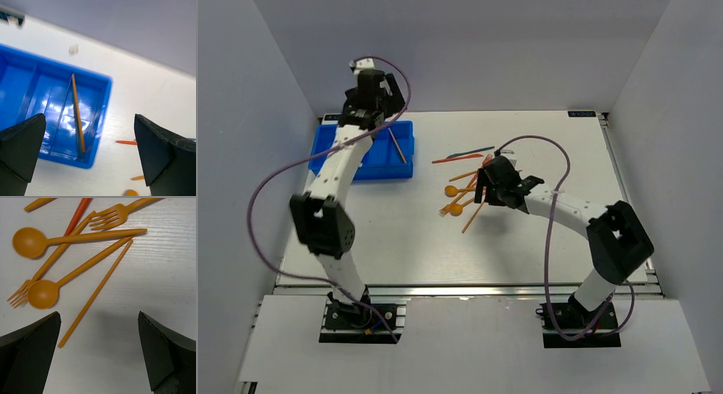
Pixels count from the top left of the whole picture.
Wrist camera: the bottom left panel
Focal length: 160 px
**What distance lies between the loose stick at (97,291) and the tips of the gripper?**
About 73 mm from the loose stick at (97,291).

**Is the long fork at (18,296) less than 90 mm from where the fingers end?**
No

